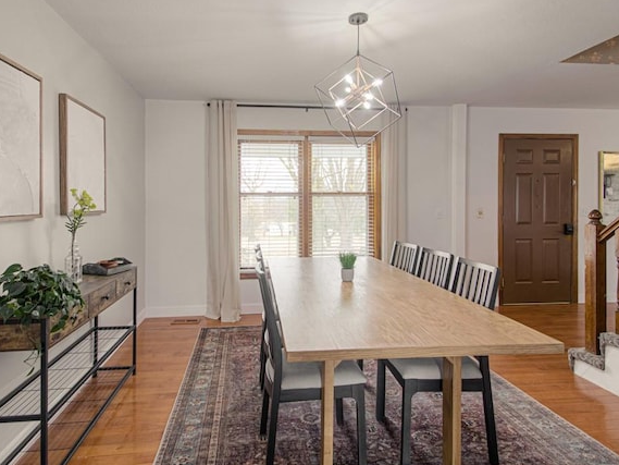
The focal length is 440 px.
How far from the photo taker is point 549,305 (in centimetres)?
530

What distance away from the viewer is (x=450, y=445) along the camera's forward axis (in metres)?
1.85

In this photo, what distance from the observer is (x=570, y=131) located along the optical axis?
5368mm

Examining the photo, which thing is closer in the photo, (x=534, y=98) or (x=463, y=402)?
(x=463, y=402)

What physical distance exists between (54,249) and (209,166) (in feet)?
7.95

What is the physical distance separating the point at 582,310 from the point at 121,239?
4983 mm

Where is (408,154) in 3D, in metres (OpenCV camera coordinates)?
(1.16, -0.92, 5.16)

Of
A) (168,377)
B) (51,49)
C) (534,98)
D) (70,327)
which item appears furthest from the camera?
(534,98)

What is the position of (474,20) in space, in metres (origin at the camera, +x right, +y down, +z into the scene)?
(1.05, -1.35, 2.80)

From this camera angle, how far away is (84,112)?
2.93 meters

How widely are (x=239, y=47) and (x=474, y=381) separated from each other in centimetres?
270

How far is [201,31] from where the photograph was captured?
2.92 m

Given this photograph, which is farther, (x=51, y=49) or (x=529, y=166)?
(x=529, y=166)

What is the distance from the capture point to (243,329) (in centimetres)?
435

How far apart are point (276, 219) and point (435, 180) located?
6.37ft

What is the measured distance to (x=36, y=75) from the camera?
2267mm

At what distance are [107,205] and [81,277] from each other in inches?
43.7

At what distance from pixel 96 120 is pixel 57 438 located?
2128 mm

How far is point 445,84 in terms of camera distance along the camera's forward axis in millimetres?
4254

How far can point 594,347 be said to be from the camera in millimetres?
3184

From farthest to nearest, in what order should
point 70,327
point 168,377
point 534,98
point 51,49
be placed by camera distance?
point 534,98, point 168,377, point 51,49, point 70,327

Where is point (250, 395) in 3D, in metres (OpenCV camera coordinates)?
(-0.38, 1.04, 2.77)

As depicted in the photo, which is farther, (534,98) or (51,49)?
(534,98)
